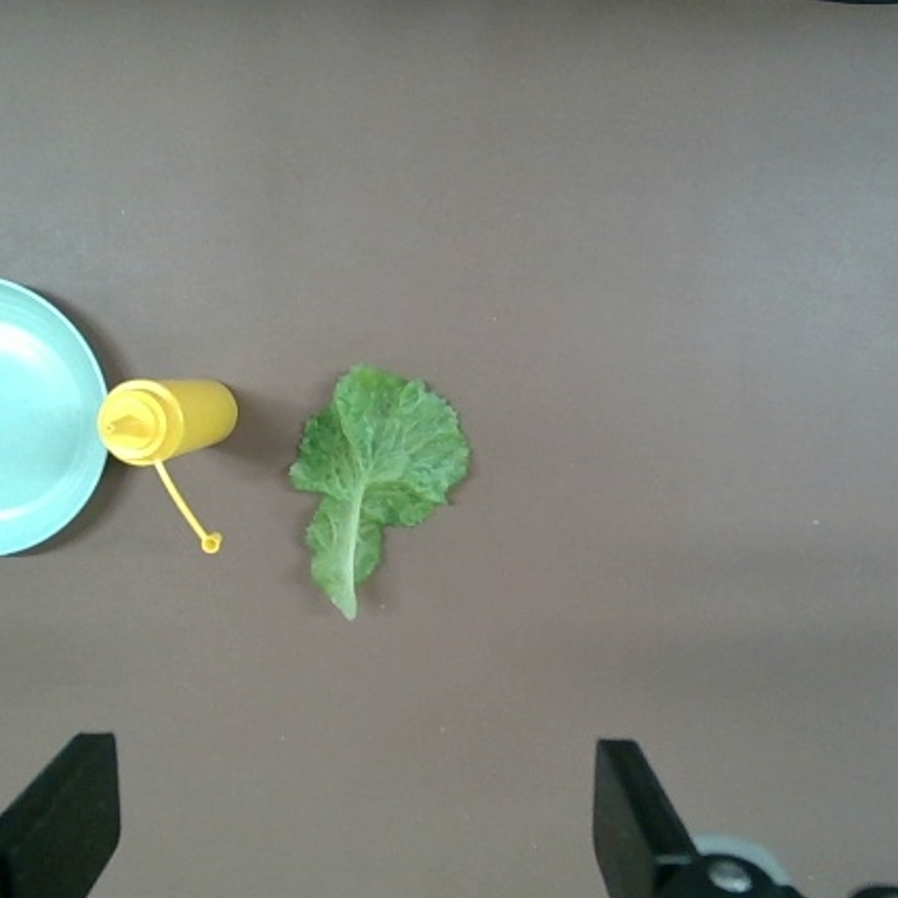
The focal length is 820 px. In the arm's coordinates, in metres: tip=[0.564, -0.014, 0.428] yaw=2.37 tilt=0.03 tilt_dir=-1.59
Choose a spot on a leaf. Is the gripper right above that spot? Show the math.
Leaf: at (385, 446)
Spot straight below the gripper: (409, 491)
Error right in the image ≈ -0.017 m
Error up in the image ≈ 0.033 m
Image right, in the arm's axes = (cos(yaw), sin(yaw)) = (cos(2.37), sin(2.37)) = (-0.717, 0.697)
Image up, in the arm's axes = (-sin(yaw), cos(yaw)) = (-0.697, -0.717)
Move = error right × image right + error up × image up = -0.017 × (-0.717, 0.697) + 0.033 × (-0.697, -0.717) = (-0.011, -0.036) m
Target = tip + move = (0.564, -0.014) + (-0.011, -0.036) = (0.553, -0.050) m
Length of the move = √((-0.011)² + (-0.036)²) = 0.038 m
Lined up (within 0.02 m)? 0.038 ≥ 0.02, so no
